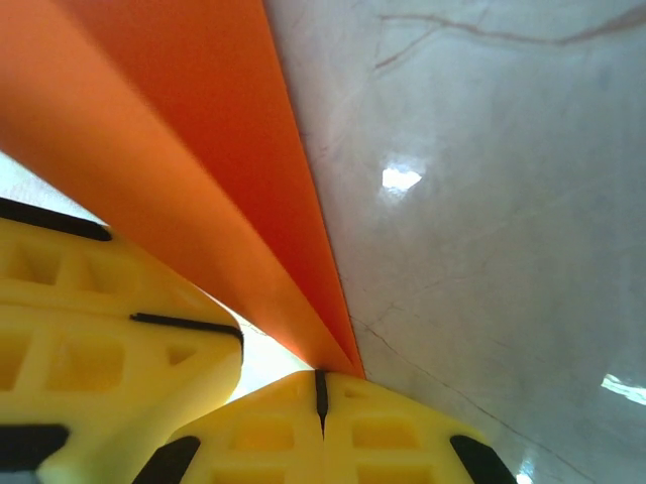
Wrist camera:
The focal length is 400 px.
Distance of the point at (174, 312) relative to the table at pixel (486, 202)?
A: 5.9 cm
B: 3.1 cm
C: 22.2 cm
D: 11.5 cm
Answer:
A: 5.9 cm
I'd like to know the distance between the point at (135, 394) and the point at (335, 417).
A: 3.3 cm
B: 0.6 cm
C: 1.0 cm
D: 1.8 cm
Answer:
A: 3.3 cm
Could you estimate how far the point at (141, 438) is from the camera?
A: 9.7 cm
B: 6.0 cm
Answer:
B: 6.0 cm
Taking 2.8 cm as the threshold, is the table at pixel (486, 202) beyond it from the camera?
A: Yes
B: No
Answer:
A: Yes
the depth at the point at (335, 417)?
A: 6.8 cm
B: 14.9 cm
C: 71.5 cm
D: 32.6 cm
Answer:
A: 6.8 cm
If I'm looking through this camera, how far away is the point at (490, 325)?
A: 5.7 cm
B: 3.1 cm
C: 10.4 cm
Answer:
A: 5.7 cm
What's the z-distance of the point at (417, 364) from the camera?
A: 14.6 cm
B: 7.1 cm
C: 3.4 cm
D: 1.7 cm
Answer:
B: 7.1 cm
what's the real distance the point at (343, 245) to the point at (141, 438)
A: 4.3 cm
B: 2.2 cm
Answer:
A: 4.3 cm
